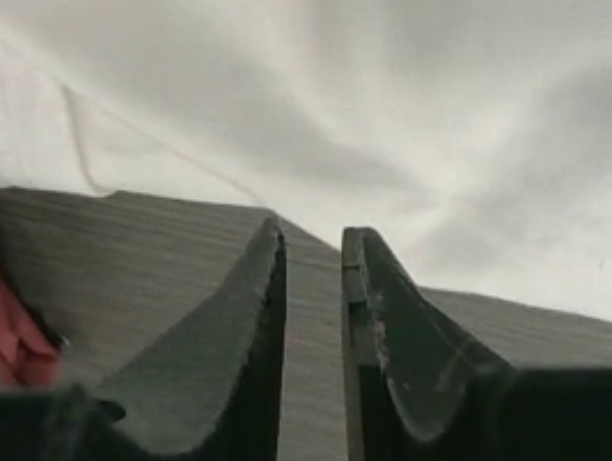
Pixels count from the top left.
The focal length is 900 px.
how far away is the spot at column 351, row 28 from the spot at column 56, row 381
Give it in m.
Roughly 0.210 m
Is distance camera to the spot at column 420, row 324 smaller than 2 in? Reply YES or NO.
NO
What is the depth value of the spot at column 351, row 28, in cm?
Roughly 16.7 cm
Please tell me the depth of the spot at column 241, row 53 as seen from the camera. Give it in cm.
Roughly 17.9 cm
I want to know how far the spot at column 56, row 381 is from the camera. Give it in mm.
Roughly 330 mm
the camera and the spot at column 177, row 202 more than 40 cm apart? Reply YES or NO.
NO
